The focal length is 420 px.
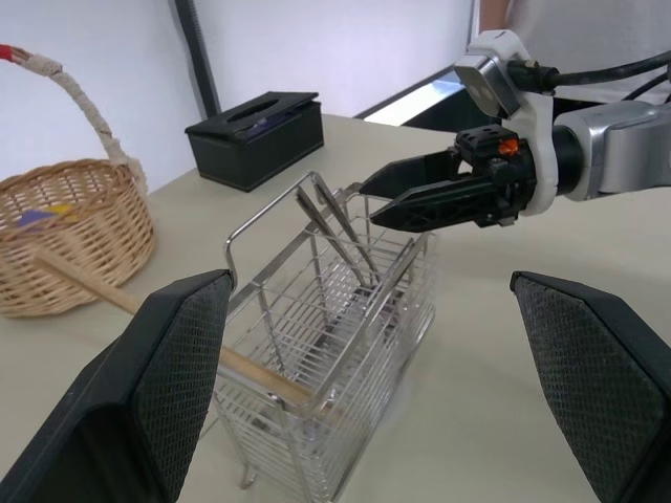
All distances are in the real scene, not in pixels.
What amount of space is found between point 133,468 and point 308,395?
14.8cm

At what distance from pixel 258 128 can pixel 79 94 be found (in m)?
0.24

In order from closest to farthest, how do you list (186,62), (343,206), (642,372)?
1. (642,372)
2. (343,206)
3. (186,62)

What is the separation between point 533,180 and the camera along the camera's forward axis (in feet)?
0.83

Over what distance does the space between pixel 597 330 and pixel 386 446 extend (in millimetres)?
266

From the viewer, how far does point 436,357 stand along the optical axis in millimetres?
361

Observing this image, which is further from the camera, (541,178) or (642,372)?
(541,178)

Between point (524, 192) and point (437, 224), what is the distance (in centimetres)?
5.7

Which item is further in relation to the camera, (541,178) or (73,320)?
(73,320)

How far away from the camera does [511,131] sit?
264mm

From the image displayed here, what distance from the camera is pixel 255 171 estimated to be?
2.072 ft

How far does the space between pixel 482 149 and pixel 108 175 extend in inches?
18.22

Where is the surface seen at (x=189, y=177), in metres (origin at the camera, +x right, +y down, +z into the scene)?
(-0.240, -0.131, 0.689)

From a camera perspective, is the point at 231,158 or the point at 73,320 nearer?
the point at 73,320

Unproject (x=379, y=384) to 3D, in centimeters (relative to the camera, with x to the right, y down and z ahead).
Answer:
(3.3, 9.3, 30.3)

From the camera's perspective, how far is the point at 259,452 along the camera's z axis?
0.26 m

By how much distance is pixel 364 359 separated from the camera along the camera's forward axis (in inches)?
9.96

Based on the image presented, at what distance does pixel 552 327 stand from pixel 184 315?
73 mm

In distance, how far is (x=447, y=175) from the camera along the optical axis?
0.30 meters

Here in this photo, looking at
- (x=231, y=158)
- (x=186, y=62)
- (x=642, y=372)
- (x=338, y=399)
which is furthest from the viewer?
(x=186, y=62)

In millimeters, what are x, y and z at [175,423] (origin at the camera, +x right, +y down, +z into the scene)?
(-26, 28, 69)

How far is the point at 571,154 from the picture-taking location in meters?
0.26

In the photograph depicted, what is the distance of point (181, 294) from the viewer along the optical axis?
2.99 inches
